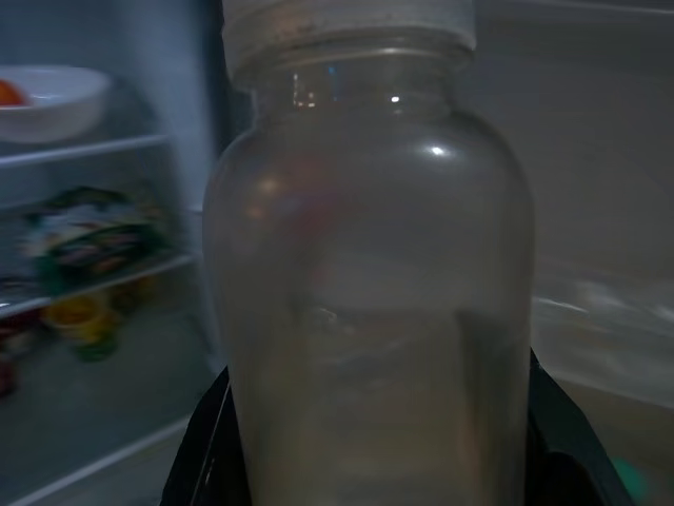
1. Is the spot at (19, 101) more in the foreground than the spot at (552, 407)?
Nope.
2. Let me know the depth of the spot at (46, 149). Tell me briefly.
Around 454 millimetres.
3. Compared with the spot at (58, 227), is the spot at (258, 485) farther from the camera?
Nope.
